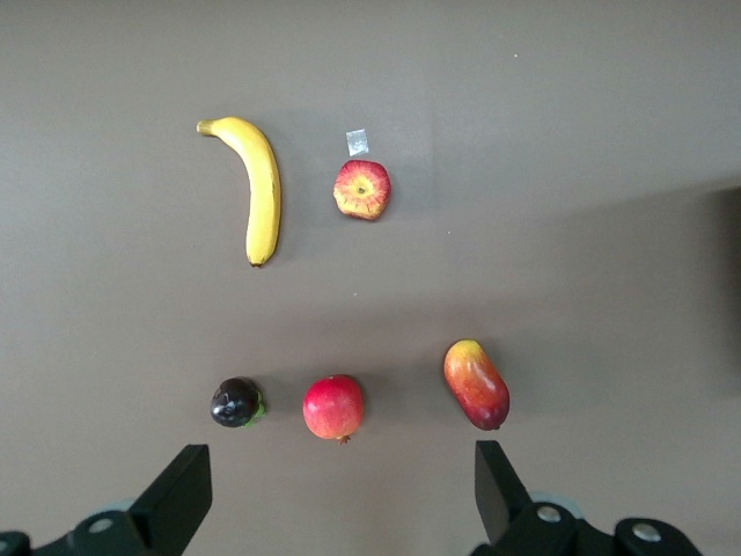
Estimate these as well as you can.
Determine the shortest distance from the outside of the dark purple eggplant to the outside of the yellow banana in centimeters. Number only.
15
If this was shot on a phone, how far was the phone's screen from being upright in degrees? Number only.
81
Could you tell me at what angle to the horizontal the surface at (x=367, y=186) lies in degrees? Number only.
4
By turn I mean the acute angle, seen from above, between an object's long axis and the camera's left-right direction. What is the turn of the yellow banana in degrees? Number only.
68
